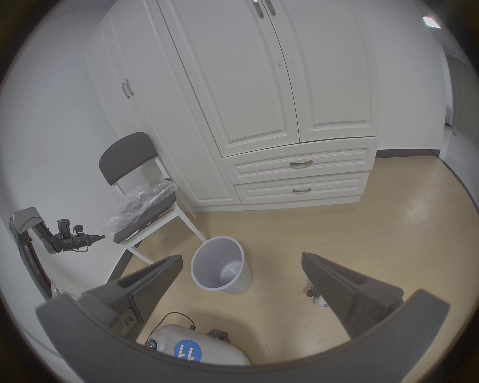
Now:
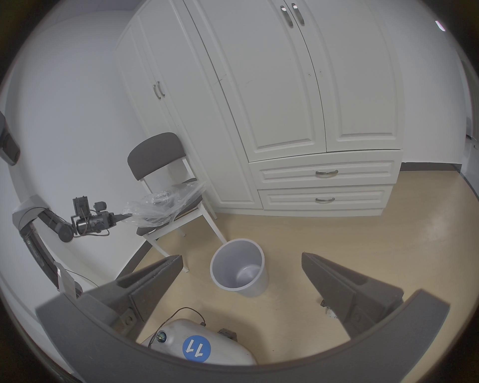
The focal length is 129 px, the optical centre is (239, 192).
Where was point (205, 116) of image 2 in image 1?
[175, 113]
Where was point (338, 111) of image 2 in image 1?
[310, 100]
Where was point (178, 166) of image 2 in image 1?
[151, 167]
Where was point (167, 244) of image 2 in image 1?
[146, 249]
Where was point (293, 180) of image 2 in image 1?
[268, 173]
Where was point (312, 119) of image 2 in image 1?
[284, 110]
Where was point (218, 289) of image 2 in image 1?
[203, 290]
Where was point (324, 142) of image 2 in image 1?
[297, 132]
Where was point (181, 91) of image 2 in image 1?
[150, 88]
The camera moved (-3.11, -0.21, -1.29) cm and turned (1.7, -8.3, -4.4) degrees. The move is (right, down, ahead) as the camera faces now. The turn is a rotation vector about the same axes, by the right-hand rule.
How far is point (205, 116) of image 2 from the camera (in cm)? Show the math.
Same point in image 1: (175, 113)
Lens distortion: too large to triangulate
Estimated depth ≈ 62.2 cm
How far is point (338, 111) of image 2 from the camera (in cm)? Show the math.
Same point in image 1: (310, 100)
Lens distortion: too large to triangulate
Estimated depth ≈ 38.4 cm
